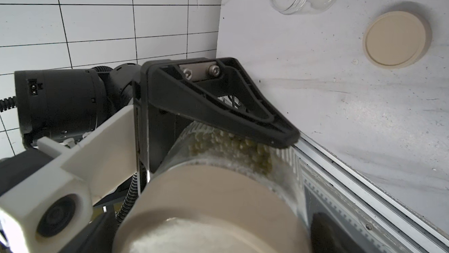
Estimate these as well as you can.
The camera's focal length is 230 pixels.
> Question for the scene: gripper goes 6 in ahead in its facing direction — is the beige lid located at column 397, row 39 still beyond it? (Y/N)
Y
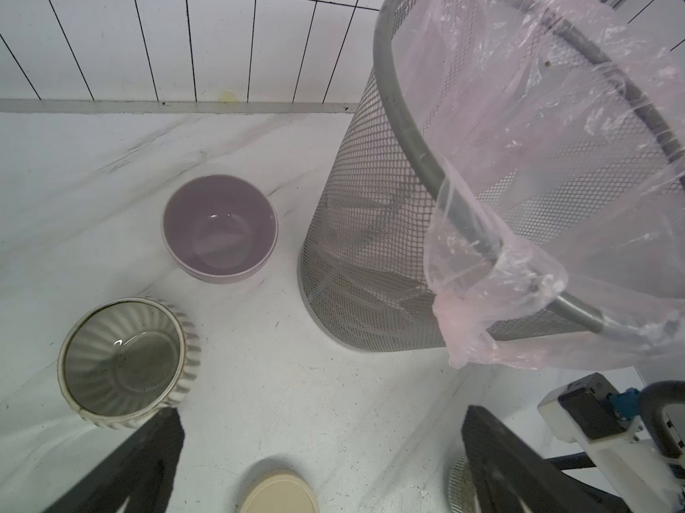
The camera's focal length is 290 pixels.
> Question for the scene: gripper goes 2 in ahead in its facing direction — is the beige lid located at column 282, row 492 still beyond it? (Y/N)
Y
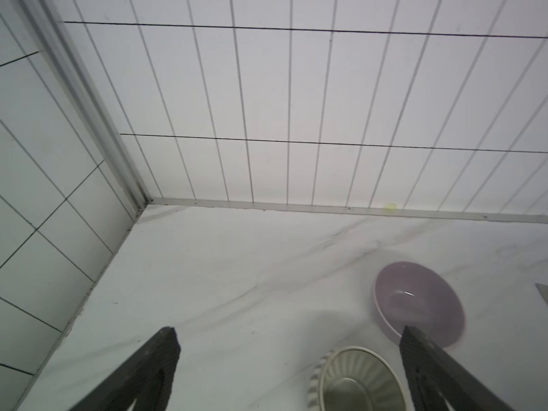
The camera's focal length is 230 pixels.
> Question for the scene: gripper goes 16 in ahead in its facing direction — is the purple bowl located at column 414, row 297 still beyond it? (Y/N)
N
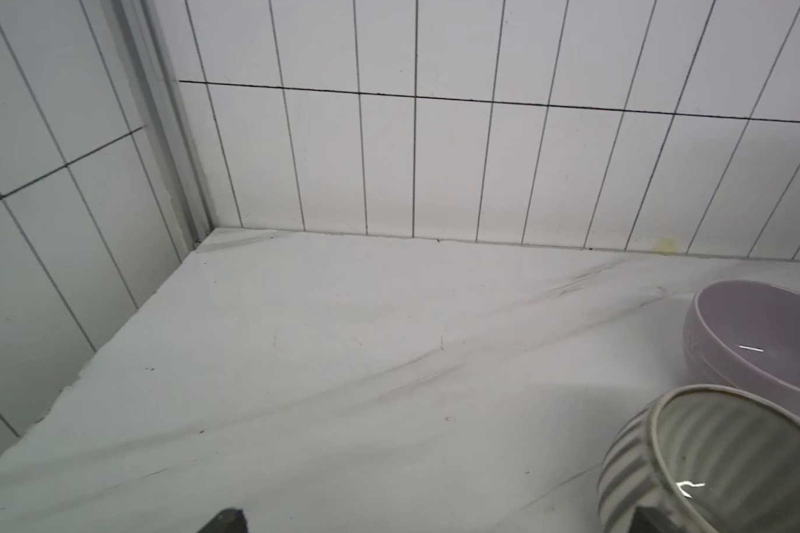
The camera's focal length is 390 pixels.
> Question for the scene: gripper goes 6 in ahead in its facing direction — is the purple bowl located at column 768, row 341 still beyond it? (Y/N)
Y
